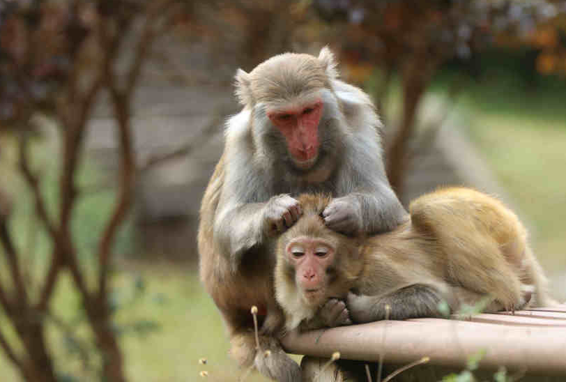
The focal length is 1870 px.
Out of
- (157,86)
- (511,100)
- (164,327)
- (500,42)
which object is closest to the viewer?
(500,42)

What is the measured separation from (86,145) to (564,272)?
27.2 ft

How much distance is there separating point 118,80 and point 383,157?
8.91 m

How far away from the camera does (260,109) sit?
768 centimetres

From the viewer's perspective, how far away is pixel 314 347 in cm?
707

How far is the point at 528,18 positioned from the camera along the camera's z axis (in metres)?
11.5

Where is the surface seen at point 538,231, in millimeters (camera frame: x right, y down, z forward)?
(3814, 609, 27838)

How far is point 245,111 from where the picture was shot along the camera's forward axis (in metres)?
8.15

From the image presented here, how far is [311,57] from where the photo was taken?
25.9ft

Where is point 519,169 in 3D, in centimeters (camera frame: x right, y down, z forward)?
(414, -38, 3266)

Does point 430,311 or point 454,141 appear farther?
point 454,141

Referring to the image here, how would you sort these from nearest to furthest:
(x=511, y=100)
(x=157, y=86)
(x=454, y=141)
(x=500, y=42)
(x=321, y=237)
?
(x=321, y=237) → (x=500, y=42) → (x=157, y=86) → (x=454, y=141) → (x=511, y=100)

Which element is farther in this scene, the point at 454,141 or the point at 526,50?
the point at 526,50

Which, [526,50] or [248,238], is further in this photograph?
[526,50]

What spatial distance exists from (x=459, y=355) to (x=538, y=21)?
21.5 feet

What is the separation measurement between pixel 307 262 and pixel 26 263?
780cm

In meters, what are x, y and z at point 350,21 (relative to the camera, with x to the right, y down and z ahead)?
(0.36, -0.91, 10.00)

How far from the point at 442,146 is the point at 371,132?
2245 centimetres

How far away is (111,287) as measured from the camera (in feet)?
48.6

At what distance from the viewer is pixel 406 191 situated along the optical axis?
2761cm

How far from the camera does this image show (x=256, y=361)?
25.5 ft

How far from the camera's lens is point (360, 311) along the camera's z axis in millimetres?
7131

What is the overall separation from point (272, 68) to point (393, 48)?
470 centimetres
